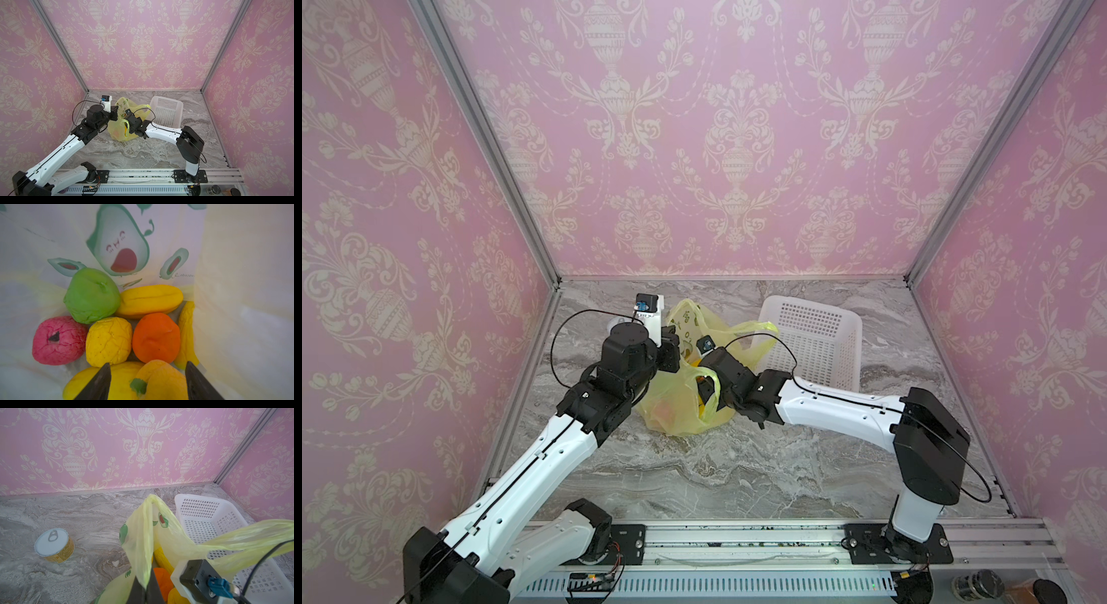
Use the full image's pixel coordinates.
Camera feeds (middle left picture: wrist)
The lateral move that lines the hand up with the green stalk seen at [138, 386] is 7 mm left.
